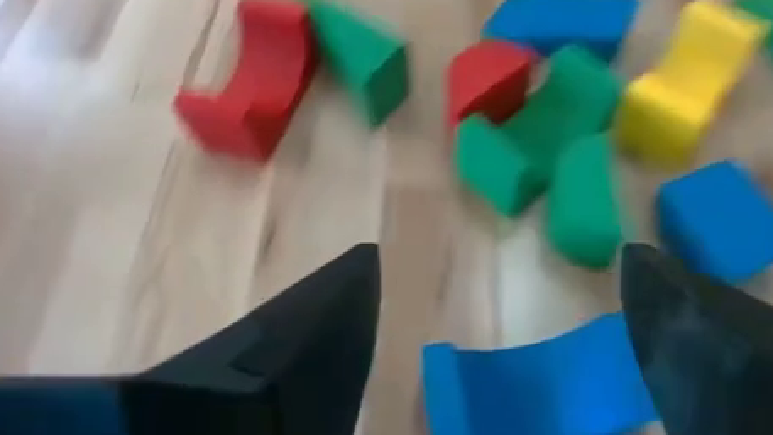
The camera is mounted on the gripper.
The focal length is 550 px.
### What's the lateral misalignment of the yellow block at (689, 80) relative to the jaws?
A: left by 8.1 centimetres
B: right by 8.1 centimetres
B

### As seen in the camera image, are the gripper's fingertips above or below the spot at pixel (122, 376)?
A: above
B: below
A

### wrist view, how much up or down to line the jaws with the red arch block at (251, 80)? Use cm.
Up by 1.6 centimetres

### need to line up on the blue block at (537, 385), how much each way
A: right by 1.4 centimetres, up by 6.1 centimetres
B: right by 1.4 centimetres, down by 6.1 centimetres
B

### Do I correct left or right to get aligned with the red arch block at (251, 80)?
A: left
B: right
A

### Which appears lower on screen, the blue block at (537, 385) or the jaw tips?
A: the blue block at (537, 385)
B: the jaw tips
A

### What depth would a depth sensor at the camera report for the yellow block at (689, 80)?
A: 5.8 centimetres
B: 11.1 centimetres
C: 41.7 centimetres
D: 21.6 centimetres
D

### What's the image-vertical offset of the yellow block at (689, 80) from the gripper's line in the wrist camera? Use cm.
Up by 1.7 centimetres

